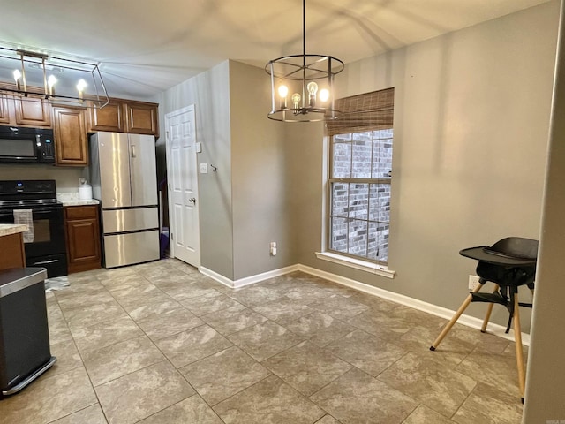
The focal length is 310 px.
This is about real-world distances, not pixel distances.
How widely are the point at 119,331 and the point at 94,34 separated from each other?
245 cm

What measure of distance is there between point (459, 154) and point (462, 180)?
22 centimetres

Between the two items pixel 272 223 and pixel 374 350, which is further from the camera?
pixel 272 223

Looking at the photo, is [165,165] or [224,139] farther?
[165,165]

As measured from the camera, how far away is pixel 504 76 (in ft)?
7.59

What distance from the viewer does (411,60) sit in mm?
2811

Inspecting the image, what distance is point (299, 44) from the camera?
9.33ft

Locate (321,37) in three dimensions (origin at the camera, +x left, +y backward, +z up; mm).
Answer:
(-336, -2684, 1492)

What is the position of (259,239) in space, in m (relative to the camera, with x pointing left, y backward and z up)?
(0.26, -3.69, -0.33)

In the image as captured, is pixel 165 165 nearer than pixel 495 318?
No

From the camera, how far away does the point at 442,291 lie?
2.77 meters

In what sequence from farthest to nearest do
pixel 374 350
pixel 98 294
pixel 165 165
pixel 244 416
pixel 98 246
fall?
pixel 165 165 → pixel 98 246 → pixel 98 294 → pixel 374 350 → pixel 244 416

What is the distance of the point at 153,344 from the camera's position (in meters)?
2.34

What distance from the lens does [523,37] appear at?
2.22 metres

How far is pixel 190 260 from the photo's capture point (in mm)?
4270

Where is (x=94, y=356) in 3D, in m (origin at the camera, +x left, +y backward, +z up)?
(1.31, -2.19, -1.01)

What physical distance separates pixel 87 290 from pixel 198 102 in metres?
2.49

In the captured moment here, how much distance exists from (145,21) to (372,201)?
2.59m

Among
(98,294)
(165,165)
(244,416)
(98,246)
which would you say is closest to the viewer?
(244,416)

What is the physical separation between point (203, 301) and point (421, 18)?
3.07m

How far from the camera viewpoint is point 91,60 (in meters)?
3.21

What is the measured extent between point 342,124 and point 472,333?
229 cm

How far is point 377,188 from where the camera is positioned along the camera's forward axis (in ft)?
10.8
